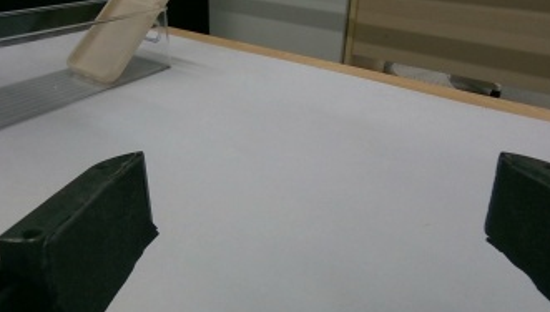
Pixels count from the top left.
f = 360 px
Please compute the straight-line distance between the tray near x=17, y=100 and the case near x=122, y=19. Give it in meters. About 0.130 meters apart.
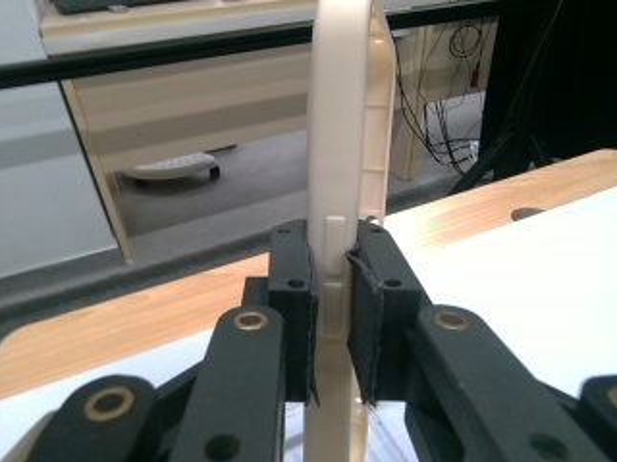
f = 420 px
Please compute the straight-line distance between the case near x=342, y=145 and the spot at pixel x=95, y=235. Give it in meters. About 1.403 meters apart.
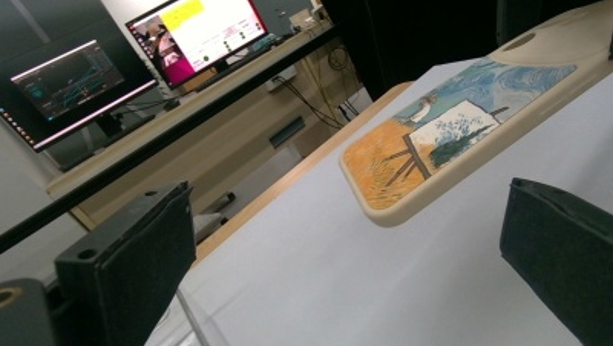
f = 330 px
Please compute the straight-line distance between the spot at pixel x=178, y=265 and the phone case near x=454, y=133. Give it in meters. About 0.141 meters apart.
